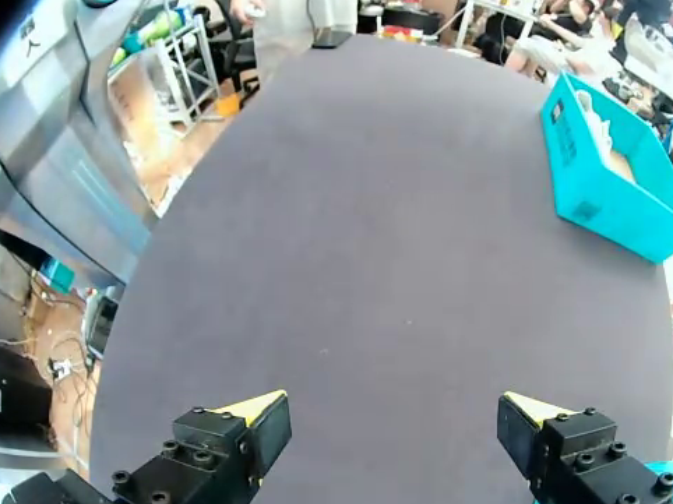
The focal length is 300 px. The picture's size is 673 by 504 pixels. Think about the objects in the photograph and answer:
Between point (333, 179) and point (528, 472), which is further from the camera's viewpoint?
point (333, 179)

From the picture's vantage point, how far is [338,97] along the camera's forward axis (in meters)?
0.561

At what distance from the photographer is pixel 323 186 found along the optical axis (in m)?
0.438

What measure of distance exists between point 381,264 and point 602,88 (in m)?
4.689

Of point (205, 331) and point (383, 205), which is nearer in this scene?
point (205, 331)

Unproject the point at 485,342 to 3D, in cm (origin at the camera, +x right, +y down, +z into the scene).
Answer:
(17.8, 10.8, 31.0)

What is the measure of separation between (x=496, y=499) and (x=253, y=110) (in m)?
0.773

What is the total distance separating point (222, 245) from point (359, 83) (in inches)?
18.14

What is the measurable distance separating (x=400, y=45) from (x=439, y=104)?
358 mm

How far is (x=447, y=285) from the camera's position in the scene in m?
0.349

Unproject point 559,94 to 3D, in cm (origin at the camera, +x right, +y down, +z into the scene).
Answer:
(45.2, -37.4, 43.8)

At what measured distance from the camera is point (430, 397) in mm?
287

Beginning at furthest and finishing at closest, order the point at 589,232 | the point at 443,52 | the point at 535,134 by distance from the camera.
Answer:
the point at 443,52 > the point at 535,134 > the point at 589,232

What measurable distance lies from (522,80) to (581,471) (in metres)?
0.964

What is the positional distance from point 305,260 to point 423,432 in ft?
0.833

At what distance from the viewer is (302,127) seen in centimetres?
51.4

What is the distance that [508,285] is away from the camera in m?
0.342

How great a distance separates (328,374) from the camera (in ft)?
1.017

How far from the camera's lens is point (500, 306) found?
1.081ft

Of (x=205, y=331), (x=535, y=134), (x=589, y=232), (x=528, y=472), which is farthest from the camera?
(x=535, y=134)

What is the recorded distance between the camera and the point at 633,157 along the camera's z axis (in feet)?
1.466

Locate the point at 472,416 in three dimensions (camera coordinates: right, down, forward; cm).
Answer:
(14.9, 18.7, 27.0)

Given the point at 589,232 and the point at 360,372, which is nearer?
the point at 360,372
